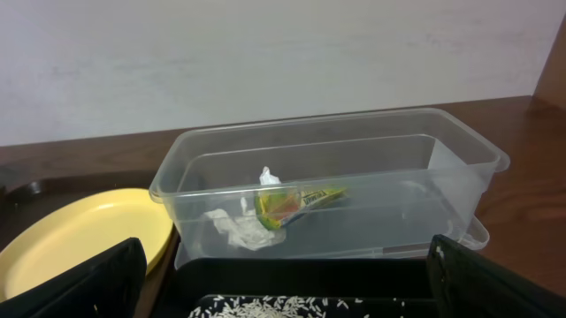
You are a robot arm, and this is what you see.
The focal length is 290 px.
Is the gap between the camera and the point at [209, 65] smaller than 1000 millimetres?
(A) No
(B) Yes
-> B
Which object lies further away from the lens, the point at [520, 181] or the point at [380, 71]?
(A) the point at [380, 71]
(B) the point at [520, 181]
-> A
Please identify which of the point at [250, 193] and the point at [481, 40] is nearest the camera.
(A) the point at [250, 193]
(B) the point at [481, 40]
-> A
